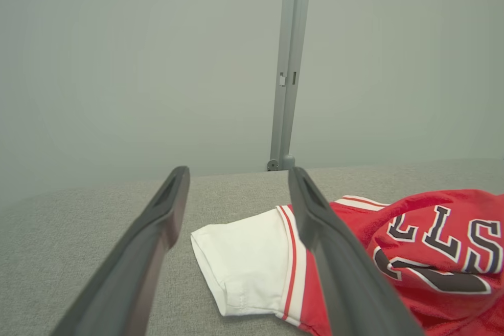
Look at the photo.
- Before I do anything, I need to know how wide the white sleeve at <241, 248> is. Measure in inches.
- ~3.4 in
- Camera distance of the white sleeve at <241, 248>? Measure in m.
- ~0.275 m
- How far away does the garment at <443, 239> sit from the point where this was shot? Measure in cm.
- ~19.4 cm
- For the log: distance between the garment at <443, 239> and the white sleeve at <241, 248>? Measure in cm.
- ~18.1 cm
